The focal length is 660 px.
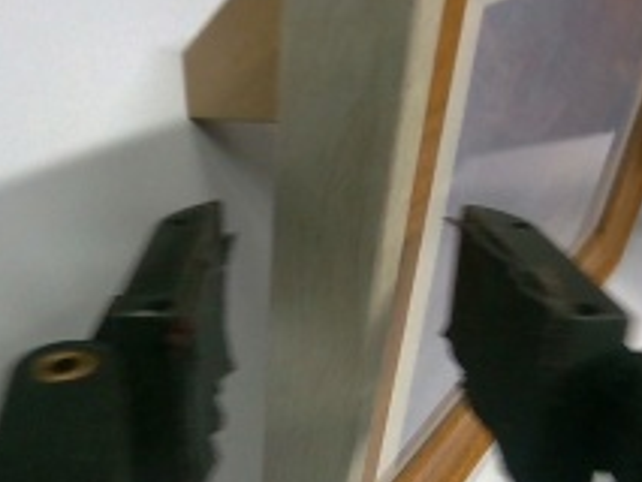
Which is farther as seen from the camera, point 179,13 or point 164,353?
point 179,13

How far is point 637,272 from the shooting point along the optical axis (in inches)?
13.81

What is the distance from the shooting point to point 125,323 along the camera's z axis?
0.246 feet

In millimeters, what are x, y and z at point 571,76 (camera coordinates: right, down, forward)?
(70, -47, 189)

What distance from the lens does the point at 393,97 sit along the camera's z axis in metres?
0.075

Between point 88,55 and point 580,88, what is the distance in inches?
8.02

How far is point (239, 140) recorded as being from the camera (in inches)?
11.40

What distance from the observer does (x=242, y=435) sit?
7.97 inches

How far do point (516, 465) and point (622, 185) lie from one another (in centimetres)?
22.4

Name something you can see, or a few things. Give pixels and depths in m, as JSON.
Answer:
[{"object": "brown prop", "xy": [236, 58], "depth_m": 0.272}]

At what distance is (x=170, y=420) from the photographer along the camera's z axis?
0.078 m

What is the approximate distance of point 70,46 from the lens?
0.284 meters

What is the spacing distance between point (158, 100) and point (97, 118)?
0.032 metres

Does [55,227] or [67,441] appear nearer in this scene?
[67,441]

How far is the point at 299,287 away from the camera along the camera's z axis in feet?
0.305

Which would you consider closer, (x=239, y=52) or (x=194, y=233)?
(x=194, y=233)

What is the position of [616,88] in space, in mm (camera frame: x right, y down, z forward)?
(101, -52, 231)

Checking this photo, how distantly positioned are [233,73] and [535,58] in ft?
0.472
